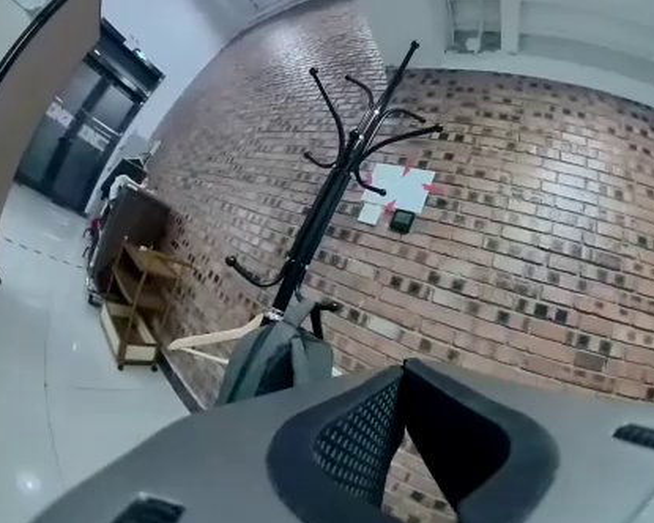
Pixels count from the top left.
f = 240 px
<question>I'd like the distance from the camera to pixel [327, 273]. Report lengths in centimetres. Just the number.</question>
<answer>105.0</answer>
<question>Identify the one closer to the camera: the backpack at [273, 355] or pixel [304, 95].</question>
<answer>backpack at [273, 355]</answer>
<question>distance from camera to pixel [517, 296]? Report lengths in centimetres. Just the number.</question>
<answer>61.9</answer>
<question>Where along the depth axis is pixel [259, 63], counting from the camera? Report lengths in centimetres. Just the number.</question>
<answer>254.1</answer>
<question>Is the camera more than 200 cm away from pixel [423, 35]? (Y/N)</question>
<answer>N</answer>
